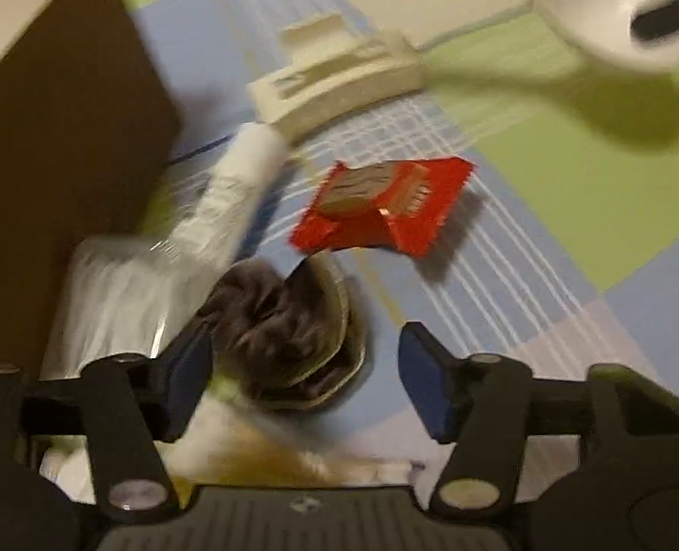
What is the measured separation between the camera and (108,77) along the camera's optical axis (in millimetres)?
235

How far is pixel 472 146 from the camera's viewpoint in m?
0.256

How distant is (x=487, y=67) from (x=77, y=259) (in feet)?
0.737

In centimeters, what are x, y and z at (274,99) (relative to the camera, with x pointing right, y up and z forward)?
(-3.1, 8.5, 26.2)

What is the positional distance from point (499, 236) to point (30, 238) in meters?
0.191

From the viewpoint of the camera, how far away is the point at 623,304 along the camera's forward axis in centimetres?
20.2

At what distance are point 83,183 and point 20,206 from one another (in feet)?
0.134

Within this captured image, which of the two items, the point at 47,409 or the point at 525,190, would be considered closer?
the point at 47,409

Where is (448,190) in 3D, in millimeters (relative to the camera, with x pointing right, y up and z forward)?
(42, 32, 211)

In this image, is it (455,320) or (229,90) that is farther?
(229,90)

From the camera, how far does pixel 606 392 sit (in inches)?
3.43

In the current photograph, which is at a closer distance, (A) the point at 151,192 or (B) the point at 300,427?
(B) the point at 300,427

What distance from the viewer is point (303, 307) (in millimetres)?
200

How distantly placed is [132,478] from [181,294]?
0.147 m

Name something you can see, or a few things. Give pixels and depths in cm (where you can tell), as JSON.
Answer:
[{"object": "red snack packet", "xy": [382, 206], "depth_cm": 20.7}, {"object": "white wrapped tube", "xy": [234, 198], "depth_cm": 23.8}, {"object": "clear plastic packet", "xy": [120, 312]}, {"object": "dark scrunchie", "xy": [283, 327], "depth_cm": 19.6}]

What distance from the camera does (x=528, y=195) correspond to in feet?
0.775

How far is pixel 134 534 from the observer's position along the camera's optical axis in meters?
0.056

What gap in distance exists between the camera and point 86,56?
0.712 ft
